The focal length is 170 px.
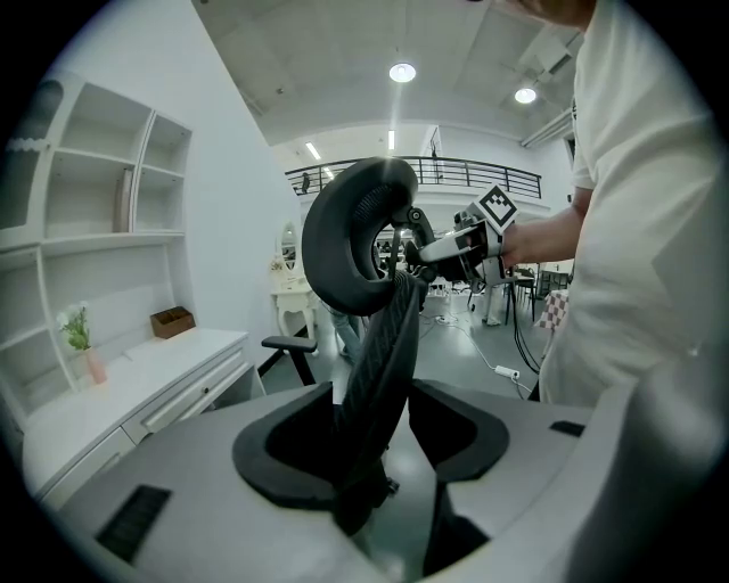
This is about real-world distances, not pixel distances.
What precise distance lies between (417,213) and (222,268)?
1.432 meters

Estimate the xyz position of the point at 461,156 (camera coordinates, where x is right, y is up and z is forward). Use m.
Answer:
(2.675, 3.833, 3.721)

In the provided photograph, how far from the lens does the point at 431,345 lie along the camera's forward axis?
81.28 inches

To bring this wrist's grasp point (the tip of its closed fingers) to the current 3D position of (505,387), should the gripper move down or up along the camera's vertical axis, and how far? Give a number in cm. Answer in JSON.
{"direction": "down", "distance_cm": 79.4}

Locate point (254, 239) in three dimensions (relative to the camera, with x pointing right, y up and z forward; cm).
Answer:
(-109.4, 51.7, 147.0)

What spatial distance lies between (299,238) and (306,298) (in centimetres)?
115.2

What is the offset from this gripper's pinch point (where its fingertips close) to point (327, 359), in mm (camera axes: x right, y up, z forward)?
(-457, -714, 1764)

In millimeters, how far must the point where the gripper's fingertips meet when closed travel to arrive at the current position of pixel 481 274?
259

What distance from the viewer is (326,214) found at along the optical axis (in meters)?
0.134

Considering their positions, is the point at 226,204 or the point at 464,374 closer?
the point at 226,204

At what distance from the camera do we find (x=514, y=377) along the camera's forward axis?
121.0 centimetres

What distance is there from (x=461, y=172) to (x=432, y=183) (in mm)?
1001

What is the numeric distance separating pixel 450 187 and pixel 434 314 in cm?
338.6

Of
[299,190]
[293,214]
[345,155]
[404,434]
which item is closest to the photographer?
[404,434]

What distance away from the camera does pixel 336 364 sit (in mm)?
1765

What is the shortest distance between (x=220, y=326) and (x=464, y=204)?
17.654ft

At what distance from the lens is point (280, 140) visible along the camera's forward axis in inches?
166.30

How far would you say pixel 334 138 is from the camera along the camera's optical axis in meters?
4.841

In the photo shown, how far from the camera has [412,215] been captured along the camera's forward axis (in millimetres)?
221

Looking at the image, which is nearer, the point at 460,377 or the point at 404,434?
the point at 404,434

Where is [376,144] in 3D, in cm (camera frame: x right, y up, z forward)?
(37.3, 568.2, 536.2)

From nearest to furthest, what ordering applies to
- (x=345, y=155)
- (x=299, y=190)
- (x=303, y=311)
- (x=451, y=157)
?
1. (x=303, y=311)
2. (x=451, y=157)
3. (x=299, y=190)
4. (x=345, y=155)

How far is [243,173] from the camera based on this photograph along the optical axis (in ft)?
3.809

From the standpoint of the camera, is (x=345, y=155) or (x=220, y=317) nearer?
(x=220, y=317)

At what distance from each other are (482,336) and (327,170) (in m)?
5.645

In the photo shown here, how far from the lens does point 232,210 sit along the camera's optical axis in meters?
1.119

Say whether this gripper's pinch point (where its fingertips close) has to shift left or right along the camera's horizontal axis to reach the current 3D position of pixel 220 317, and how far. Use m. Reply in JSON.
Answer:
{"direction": "left", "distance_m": 1.088}
